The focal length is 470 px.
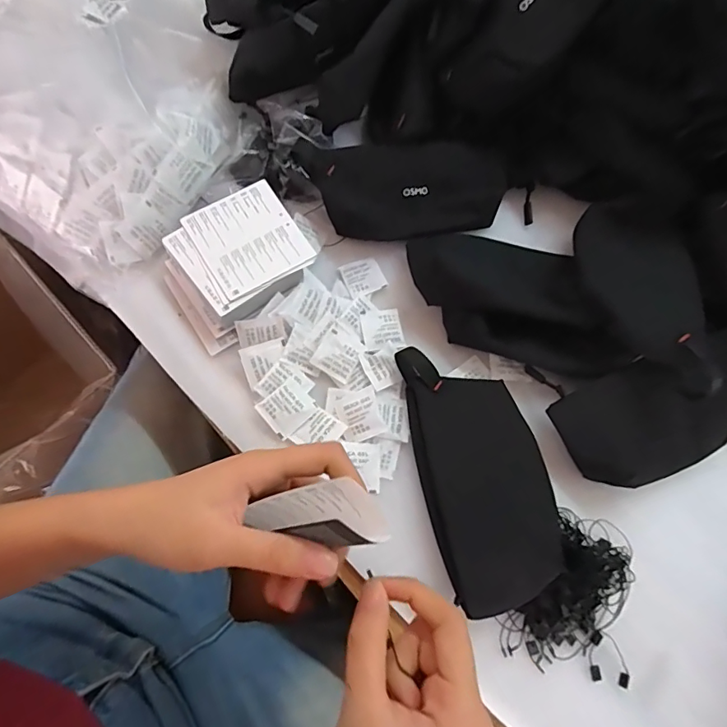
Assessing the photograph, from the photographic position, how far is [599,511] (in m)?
0.403

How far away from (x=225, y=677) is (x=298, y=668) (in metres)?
0.067

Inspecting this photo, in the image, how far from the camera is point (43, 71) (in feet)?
1.468

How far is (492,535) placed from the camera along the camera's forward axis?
1.236 feet

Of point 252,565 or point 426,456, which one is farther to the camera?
point 426,456

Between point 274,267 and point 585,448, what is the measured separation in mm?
312

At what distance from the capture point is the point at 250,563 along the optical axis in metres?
0.229

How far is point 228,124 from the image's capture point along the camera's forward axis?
0.494 m

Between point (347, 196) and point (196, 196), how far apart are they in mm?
152

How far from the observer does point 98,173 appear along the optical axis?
0.441 metres

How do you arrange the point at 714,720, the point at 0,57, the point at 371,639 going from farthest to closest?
1. the point at 0,57
2. the point at 714,720
3. the point at 371,639

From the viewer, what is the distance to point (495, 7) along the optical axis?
435 mm

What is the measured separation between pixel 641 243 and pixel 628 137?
0.340 feet

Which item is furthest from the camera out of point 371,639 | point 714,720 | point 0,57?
point 0,57

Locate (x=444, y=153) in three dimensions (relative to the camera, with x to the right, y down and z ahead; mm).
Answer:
(82, -214, 482)

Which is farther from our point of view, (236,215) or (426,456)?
(236,215)

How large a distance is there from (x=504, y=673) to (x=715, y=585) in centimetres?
19.1

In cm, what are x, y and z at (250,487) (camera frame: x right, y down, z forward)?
(-5.9, 6.5, 24.8)

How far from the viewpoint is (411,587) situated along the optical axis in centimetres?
24.3

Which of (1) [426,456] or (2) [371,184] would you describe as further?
(2) [371,184]

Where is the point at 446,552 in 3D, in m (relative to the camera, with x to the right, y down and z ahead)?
(0.067, 0.153, 0.384)

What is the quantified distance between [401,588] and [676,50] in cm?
51.3

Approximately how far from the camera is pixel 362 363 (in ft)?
1.436
